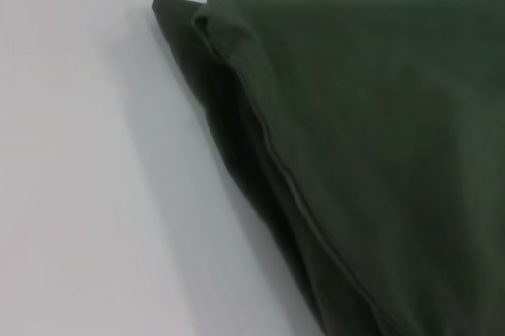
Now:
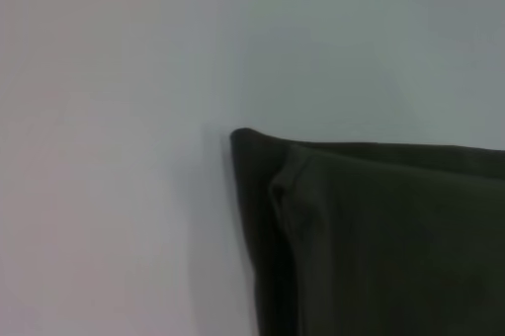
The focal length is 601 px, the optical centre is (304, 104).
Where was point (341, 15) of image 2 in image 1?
out of view
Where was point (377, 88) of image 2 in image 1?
out of view
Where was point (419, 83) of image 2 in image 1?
out of view
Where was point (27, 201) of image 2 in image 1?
out of view
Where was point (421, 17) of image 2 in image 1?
out of view
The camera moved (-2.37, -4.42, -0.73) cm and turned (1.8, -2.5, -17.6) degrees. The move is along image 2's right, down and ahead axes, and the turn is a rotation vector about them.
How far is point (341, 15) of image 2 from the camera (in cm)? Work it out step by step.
In image 1: out of view, so can't triangulate
Depth by eye ~ 36.2 cm
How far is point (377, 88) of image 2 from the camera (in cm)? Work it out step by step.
In image 1: out of view, so can't triangulate
Depth by eye ~ 33.8 cm
